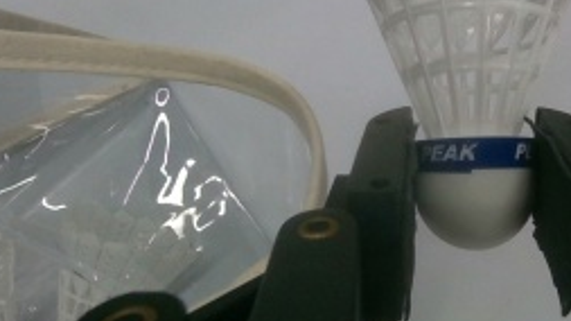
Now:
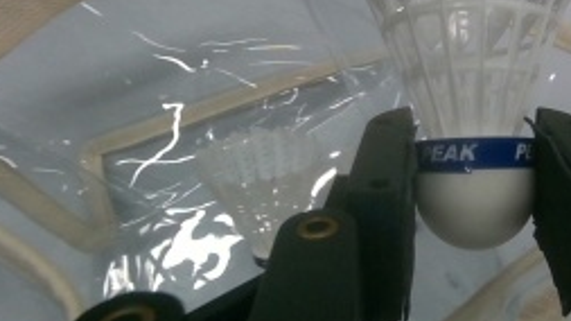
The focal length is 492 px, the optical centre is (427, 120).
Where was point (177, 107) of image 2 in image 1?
out of view
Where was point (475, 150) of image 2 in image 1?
moved
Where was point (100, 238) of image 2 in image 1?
out of view
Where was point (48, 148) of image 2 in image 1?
out of view
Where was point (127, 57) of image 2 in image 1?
out of view
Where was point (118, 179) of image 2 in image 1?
out of view
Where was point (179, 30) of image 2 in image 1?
out of view
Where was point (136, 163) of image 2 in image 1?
out of view
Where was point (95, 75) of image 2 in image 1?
out of view
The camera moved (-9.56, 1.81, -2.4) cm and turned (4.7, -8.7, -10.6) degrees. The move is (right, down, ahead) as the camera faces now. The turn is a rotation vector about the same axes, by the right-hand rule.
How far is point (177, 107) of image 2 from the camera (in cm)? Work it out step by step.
Same point in image 1: out of view, so can't triangulate
Estimated depth ≈ 29.8 cm
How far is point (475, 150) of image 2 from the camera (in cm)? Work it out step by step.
Same point in image 1: it moved, so can't triangulate
Estimated depth ≈ 9.1 cm
